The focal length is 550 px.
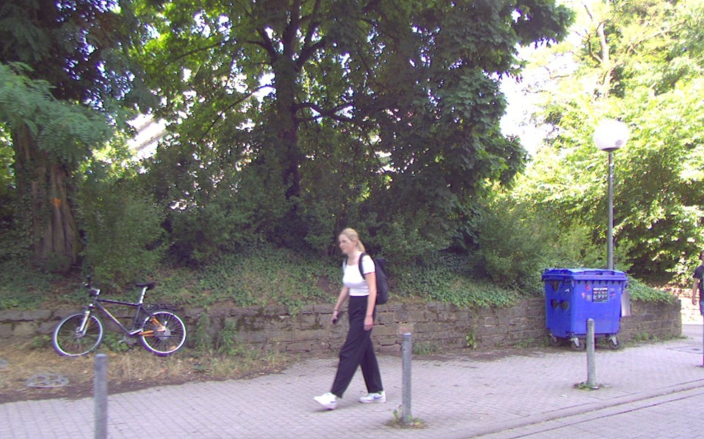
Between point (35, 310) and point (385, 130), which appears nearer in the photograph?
point (35, 310)

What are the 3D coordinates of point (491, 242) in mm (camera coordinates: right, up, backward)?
(2483, -418, -10251)

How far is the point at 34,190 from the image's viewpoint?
7515mm

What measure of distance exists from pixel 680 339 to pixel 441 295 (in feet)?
15.8

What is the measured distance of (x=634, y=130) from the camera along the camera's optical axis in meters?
16.7

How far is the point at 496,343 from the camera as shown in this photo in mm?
9224

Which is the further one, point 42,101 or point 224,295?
point 224,295

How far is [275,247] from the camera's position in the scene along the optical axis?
9441 millimetres

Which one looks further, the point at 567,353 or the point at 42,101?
the point at 567,353

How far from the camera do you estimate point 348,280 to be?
19.2ft

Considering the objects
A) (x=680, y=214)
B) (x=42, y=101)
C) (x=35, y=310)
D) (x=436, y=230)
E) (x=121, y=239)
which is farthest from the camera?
(x=680, y=214)

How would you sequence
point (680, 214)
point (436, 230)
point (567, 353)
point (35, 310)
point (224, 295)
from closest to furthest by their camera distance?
1. point (35, 310)
2. point (224, 295)
3. point (567, 353)
4. point (436, 230)
5. point (680, 214)

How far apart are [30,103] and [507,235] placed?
7.79m

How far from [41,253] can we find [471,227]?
315 inches

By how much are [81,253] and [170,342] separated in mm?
2282

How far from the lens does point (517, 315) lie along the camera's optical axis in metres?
10.0

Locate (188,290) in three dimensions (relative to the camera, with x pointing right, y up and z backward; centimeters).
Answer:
(-233, -97, -755)

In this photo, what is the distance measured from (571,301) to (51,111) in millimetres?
8404

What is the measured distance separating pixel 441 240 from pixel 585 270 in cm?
267

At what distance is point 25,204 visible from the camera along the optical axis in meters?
7.60

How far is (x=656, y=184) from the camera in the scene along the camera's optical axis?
17896mm

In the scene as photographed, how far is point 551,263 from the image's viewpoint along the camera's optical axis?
9994 millimetres

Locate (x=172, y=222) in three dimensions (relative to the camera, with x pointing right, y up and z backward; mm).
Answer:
(-2766, -28, -8202)
